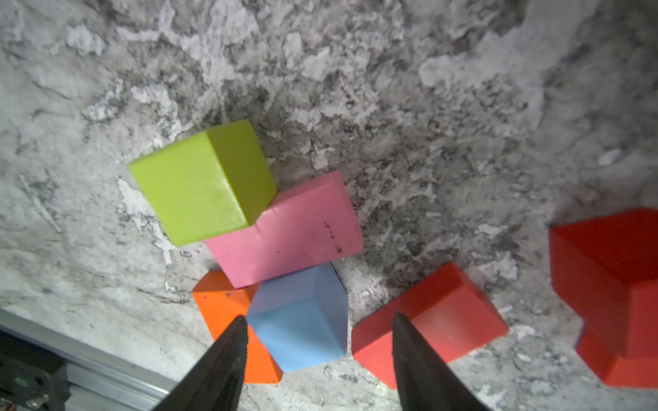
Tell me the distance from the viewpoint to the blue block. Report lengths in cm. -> 8.6
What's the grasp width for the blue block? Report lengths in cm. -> 4.0
